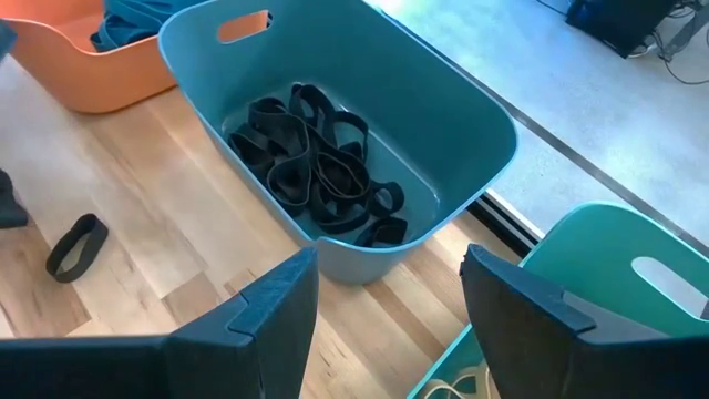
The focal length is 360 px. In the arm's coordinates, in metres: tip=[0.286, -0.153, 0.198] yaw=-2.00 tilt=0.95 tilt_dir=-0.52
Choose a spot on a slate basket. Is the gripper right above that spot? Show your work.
Slate basket: pixel (465, 123)
Spot straight below the gripper: (340, 368)
Error right in the image ≈ 0.100 m
Error up in the image ≈ 0.190 m
Image right, in the arm's axes = (cos(yaw), sin(yaw)) = (cos(-2.00), sin(-2.00)) = (-0.416, -0.909)
Image up, in the arm's axes = (-sin(yaw), cos(yaw)) = (0.909, -0.416)
Move = error right × image right + error up × image up = 0.100 × (-0.416, -0.909) + 0.190 × (0.909, -0.416) = (0.131, -0.170) m
New position = tip + move = (0.286, -0.153) + (0.131, -0.170) = (0.417, -0.323) m
Distance to move = √(0.131² + (-0.170)²) = 0.215 m
Lined up (within 0.02 m)? 0.215 ≥ 0.02, so no
